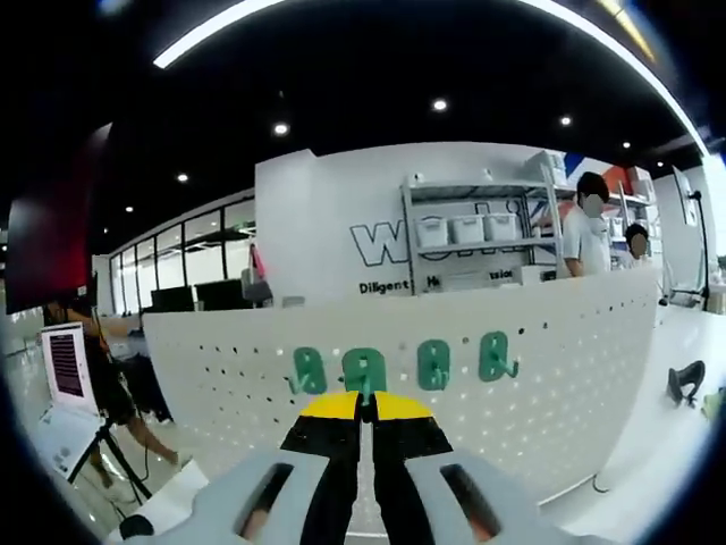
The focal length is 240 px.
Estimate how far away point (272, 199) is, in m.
2.472
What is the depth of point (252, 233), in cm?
323.9
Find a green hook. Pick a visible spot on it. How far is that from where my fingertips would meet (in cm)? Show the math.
Where the fingertips would meet: pixel (387, 379), depth ≈ 12.8 cm
Green hook: pixel (363, 371), depth ≈ 13.2 cm
Ahead = object depth - fingertip depth = 13.2 - 12.8 = 0.4 cm
Right of the fingertips ≈ -1.3 cm
Down from the fingertips ≈ -0.3 cm
Total distance = √(ahead² + right² + down²) = √(0.4² + (-1.3)² + (-0.3)²) = 1.4 cm
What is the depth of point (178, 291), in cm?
211.0
